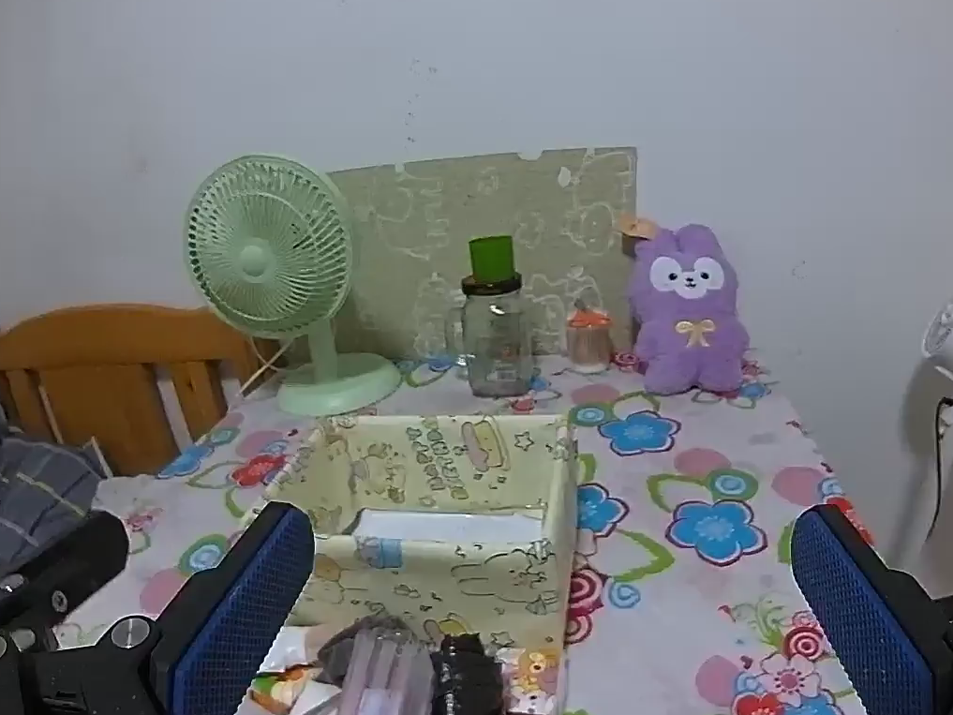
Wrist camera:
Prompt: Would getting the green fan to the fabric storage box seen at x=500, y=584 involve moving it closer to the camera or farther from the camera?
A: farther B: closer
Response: B: closer

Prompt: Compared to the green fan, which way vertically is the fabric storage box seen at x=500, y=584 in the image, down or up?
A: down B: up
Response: A: down

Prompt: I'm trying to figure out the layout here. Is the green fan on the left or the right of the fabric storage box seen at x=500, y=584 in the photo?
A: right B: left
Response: B: left

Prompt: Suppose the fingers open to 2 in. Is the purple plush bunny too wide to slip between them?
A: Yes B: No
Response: A: Yes

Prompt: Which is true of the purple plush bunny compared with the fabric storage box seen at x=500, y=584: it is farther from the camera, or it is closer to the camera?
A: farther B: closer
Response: A: farther

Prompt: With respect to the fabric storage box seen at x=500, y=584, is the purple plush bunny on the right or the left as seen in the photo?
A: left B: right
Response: B: right

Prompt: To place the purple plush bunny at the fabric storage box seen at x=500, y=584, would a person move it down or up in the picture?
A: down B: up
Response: A: down

